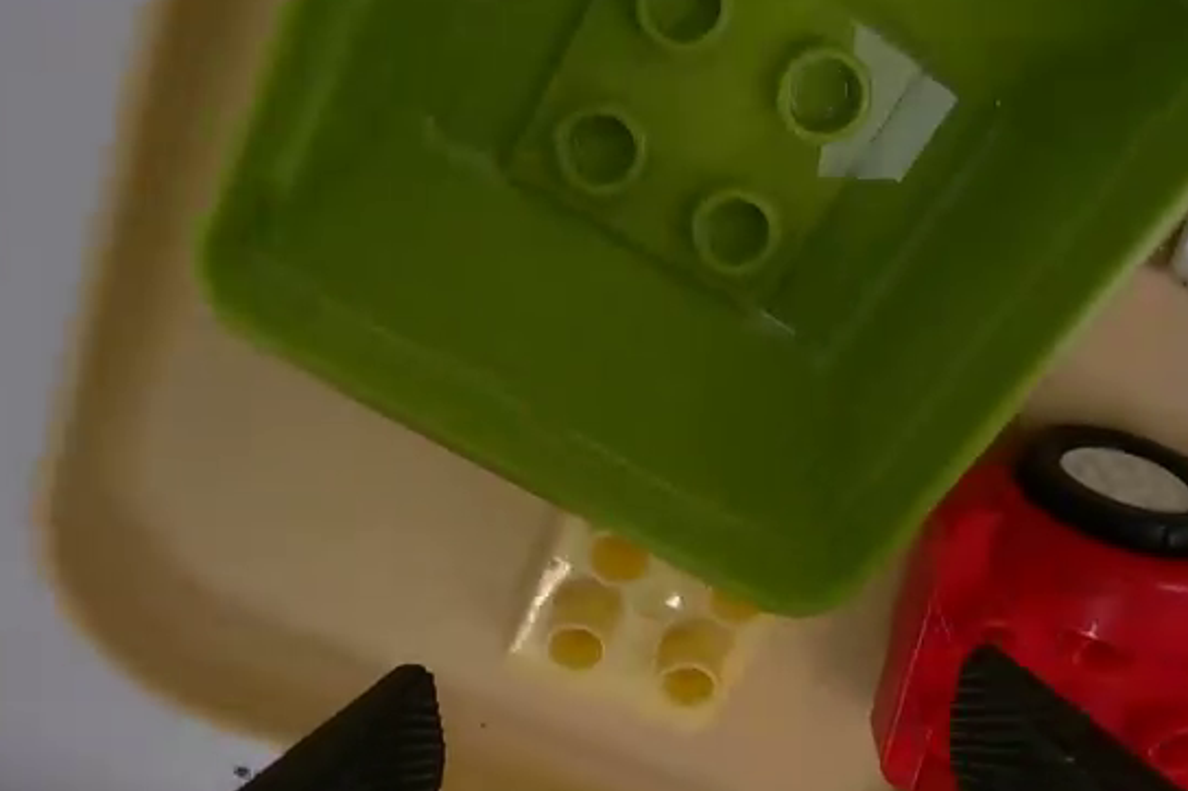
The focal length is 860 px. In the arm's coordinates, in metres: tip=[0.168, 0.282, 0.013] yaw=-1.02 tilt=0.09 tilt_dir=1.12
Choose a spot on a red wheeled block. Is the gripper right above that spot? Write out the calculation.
Red wheeled block: pixel (1130, 628)
Spot straight below the gripper: (706, 500)
Offset right in the image ~ 0.058 m
Offset up in the image ~ -0.005 m
Image right, in the arm's axes = (cos(yaw), sin(yaw)) = (cos(-1.02), sin(-1.02)) = (0.523, -0.852)
Image up, in the arm's axes = (-sin(yaw), cos(yaw)) = (0.852, 0.523)
Move = offset right * image right + offset up * image up = 0.058 * (0.523, -0.852) + (-0.005) * (0.852, 0.523) = (0.026, -0.052) m
Goal = tip + move = (0.168, 0.282) + (0.026, -0.052) = (0.194, 0.230) m
Length of the move = sqrt(0.026**2 + (-0.052)**2) = 0.058 m
Lined up (within 0.02 m)? 0.058 >= 0.02, so no
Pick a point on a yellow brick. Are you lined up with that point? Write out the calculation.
Yellow brick: pixel (632, 628)
Spot straight below the gripper: (706, 500)
Offset right in the image ~ -0.012 m
Offset up in the image ~ -0.017 m
Image right, in the arm's axes = (cos(yaw), sin(yaw)) = (cos(-1.02), sin(-1.02)) = (0.523, -0.852)
Image up, in the arm's axes = (-sin(yaw), cos(yaw)) = (0.852, 0.523)
Move = offset right * image right + offset up * image up = -0.012 * (0.523, -0.852) + (-0.017) * (0.852, 0.523) = (-0.021, 0.001) m
Goal = tip + move = (0.168, 0.282) + (-0.021, 0.001) = (0.147, 0.283) m
Length of the move = sqrt((-0.021)**2 + 0.001**2) = 0.021 m
Lined up (within 0.02 m)? 0.021 >= 0.02, so no
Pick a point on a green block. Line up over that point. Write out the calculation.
Green block: pixel (693, 191)
Spot straight below the gripper: (706, 500)
Offset right in the image ~ -0.001 m
Offset up in the image ~ 0.052 m
Image right, in the arm's axes = (cos(yaw), sin(yaw)) = (cos(-1.02), sin(-1.02)) = (0.523, -0.852)
Image up, in the arm's axes = (-sin(yaw), cos(yaw)) = (0.852, 0.523)
Move = offset right * image right + offset up * image up = -0.001 * (0.523, -0.852) + 0.052 * (0.852, 0.523) = (0.044, 0.028) m
Goal = tip + move = (0.168, 0.282) + (0.044, 0.028) = (0.212, 0.310) m
Length of the move = sqrt(0.044**2 + 0.028**2) = 0.052 m
Lined up before the move (within 0.02 m)? 0.052 >= 0.02, so no
